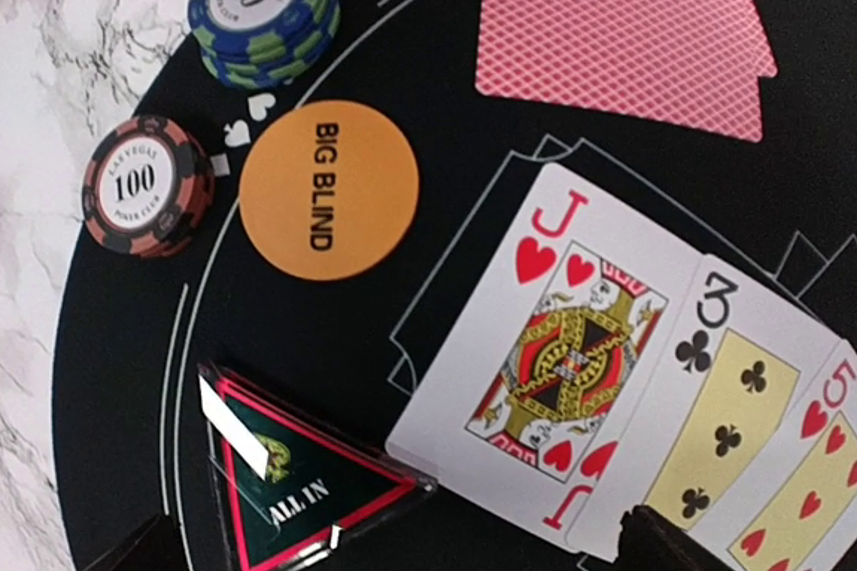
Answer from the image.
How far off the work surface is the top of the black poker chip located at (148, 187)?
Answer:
1.6cm.
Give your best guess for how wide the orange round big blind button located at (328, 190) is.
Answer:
4.8cm.
